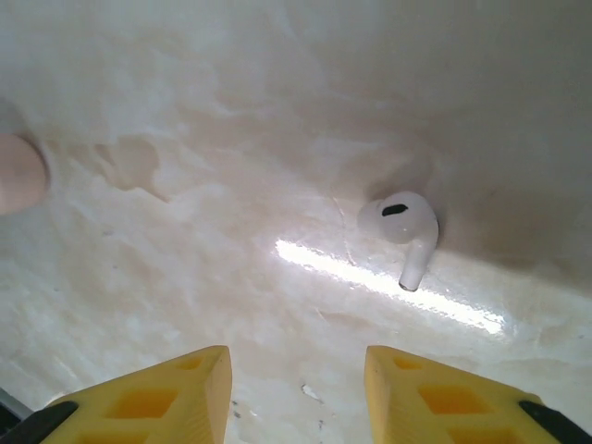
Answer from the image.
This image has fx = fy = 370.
Checking: how far is pixel [186, 193] from my camera right now, in centimeters? Reply in plain English.
15.1 cm from the camera.
How far away does pixel [376, 72] sit from the point where this was shot, in centimeters? Reply in plain English.
It's 10.2 cm away.
Work out whether pixel [193, 179] or pixel [11, 171] is the more distant one. Reply in plain English.
The farther one is pixel [11, 171].
how far pixel [34, 335] from pixel [193, 179]
Measure in centimeters. Reply in plain English.
Looks like 22.7 cm.
What depth would a depth sensor at the camera report for pixel [34, 335], in centimeters? Reply in plain English.
Somewhere near 27.4 cm.
Checking: how far is pixel [230, 345] from my camera right now, in centimeters? Reply in plain English.
Somewhere near 17.4 cm.
